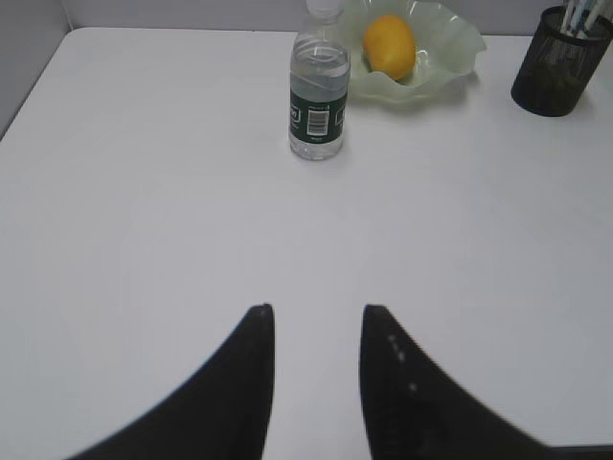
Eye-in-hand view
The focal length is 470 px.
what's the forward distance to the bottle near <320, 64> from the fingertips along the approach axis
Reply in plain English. To be level with the bottle near <320, 64>, the gripper must still advance 35.2cm.
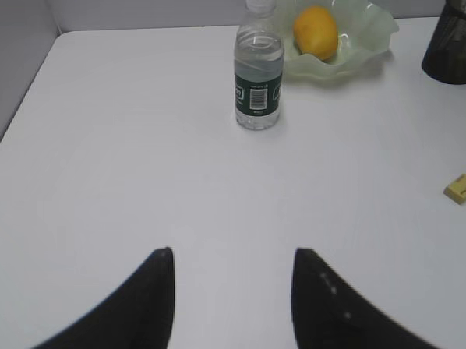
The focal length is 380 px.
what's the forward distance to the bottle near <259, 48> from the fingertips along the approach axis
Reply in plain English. To be level with the bottle near <259, 48>, the gripper must still advance 35.0cm.
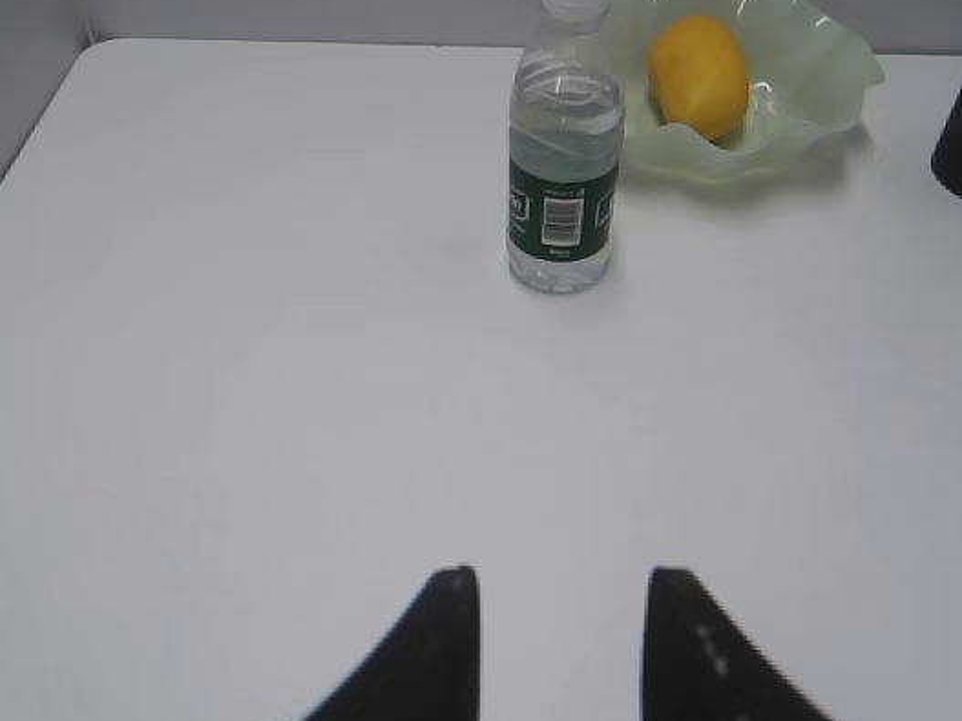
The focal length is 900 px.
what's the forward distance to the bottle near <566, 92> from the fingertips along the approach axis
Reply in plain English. To be level with the bottle near <566, 92>, the gripper must still advance 35.3cm.
